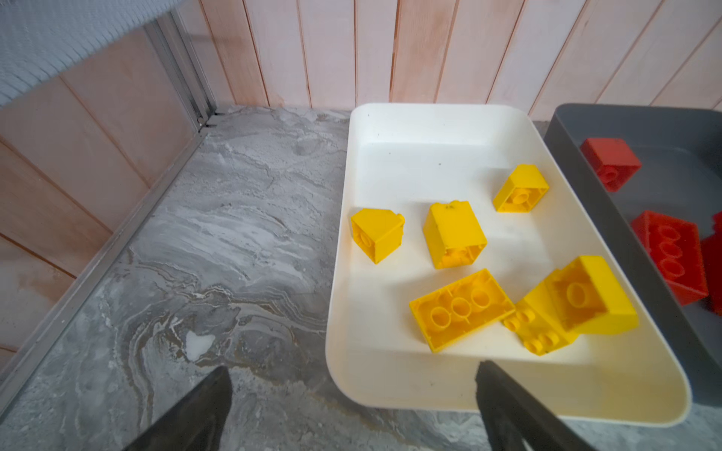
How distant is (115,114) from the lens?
0.285 metres

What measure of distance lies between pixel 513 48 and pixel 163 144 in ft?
1.546

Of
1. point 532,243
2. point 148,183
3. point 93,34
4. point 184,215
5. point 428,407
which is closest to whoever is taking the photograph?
point 428,407

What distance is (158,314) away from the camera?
194mm

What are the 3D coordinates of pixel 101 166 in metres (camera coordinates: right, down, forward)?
(-0.276, -0.069, 0.277)

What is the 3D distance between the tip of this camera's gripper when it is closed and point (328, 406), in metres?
0.084

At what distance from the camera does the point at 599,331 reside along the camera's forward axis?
0.146m

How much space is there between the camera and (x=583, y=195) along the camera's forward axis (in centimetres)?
22.6

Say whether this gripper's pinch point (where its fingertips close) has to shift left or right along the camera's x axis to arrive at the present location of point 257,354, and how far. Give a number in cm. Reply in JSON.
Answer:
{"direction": "left", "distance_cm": 6.7}

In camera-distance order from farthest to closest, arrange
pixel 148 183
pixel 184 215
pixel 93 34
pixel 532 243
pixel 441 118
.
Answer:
1. pixel 148 183
2. pixel 441 118
3. pixel 184 215
4. pixel 532 243
5. pixel 93 34

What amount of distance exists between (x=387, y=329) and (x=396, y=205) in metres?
0.114

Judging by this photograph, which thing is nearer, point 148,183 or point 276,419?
point 276,419

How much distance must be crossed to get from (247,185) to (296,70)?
19.2cm

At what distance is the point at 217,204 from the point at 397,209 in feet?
0.594

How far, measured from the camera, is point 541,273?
0.207 meters

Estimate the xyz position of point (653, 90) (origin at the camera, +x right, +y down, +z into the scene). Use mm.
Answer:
(389, -174, 329)

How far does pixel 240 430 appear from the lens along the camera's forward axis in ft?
0.501

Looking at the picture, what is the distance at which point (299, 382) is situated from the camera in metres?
0.167

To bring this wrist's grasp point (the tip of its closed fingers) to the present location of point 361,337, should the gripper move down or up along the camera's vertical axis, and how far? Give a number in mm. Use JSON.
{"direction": "down", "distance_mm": 19}

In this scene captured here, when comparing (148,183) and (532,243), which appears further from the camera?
(148,183)

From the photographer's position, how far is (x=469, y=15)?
0.296 metres

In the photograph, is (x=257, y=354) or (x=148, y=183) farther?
(x=148, y=183)

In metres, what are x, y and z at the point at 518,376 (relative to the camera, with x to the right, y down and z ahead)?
(0.109, 0.088, 0.166)

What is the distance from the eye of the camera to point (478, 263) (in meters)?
0.214

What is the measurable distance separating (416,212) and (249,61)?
31.4cm

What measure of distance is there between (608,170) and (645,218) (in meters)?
0.054

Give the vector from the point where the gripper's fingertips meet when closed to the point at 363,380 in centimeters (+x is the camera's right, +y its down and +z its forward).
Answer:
(0.7, 3.7, 6.8)
